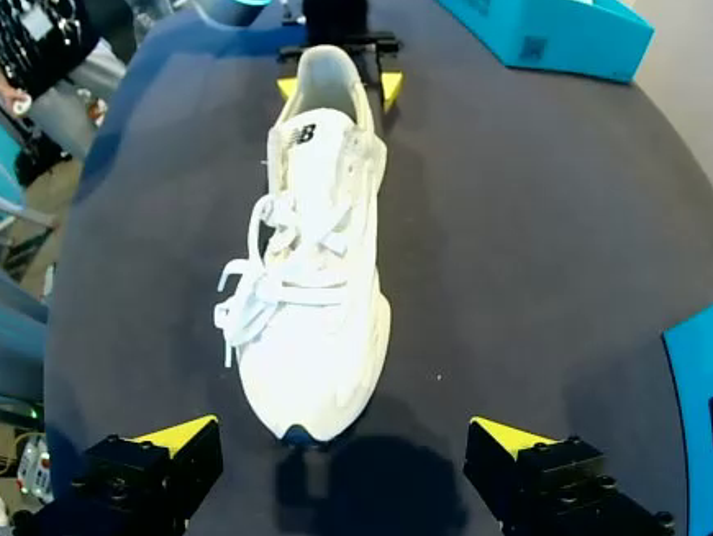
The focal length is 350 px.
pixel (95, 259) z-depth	30.6 cm
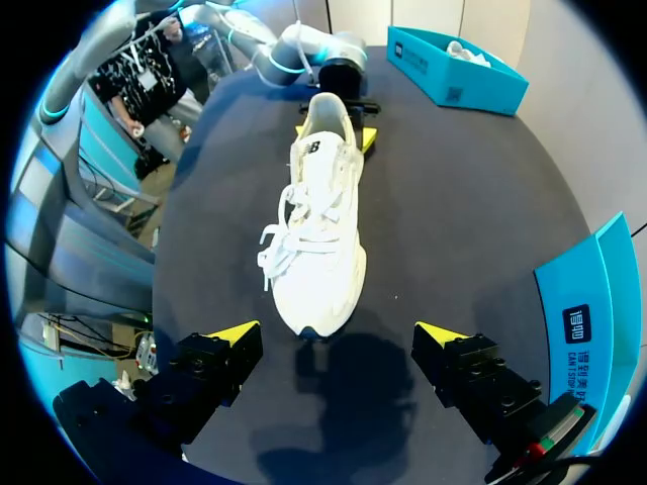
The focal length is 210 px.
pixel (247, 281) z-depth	26.7 cm
